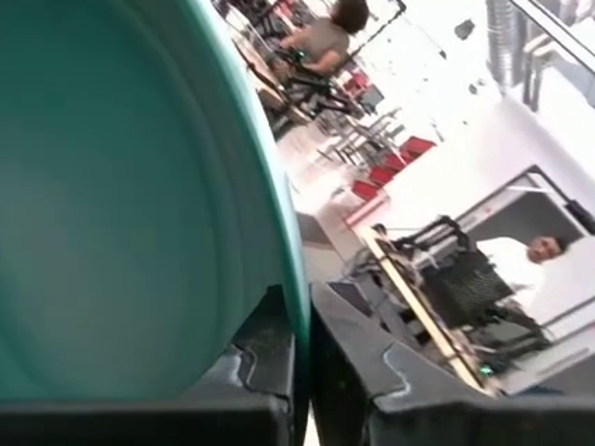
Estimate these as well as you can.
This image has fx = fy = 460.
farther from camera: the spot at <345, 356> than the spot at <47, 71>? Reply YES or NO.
NO.
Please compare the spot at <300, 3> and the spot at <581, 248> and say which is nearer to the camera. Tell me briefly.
Going with the spot at <581, 248>.
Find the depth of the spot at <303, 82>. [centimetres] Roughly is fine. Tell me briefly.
I'd say 359 cm.
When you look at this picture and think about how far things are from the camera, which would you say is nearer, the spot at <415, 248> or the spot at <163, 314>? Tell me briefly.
The closer one is the spot at <163, 314>.
